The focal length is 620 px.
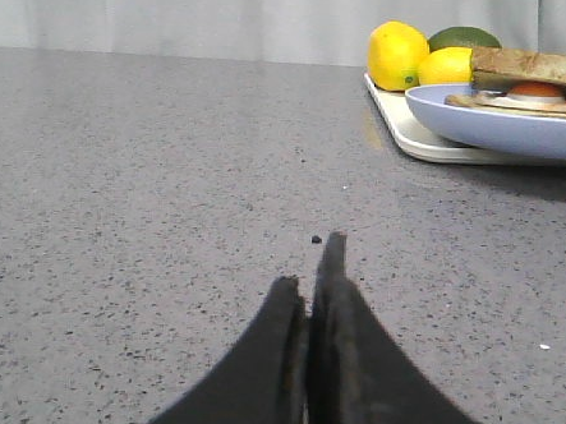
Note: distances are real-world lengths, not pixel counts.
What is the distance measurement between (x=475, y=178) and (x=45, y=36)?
21.97 inches

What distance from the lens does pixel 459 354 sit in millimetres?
257

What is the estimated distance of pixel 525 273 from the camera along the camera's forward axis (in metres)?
0.318

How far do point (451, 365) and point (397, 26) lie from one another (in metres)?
0.462

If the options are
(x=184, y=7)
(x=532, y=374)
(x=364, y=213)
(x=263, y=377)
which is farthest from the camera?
(x=184, y=7)

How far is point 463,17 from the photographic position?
74.1cm

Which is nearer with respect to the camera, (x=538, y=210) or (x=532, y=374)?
(x=532, y=374)

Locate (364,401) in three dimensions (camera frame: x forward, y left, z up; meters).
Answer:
(0.077, -0.010, -0.023)

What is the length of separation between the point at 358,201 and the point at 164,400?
0.202 metres

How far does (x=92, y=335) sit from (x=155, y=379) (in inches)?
1.59

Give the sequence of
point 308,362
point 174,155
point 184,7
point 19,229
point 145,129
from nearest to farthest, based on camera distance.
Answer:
point 308,362
point 19,229
point 174,155
point 145,129
point 184,7

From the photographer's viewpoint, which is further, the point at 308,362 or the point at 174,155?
the point at 174,155

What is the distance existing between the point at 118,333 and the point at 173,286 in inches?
1.60

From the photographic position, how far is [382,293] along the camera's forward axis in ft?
0.977

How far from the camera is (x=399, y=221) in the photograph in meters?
0.369

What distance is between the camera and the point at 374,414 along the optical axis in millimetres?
74

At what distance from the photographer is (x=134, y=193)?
0.396 metres

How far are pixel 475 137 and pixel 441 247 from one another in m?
0.105

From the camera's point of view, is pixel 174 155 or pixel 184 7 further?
pixel 184 7

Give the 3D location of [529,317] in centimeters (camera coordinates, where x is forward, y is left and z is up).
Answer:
(28.3, -11.2, -4.8)

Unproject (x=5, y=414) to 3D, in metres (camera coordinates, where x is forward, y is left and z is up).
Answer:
(0.224, 0.094, -0.068)

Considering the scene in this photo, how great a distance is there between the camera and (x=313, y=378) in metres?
0.106

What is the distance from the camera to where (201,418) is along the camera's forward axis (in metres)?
0.073
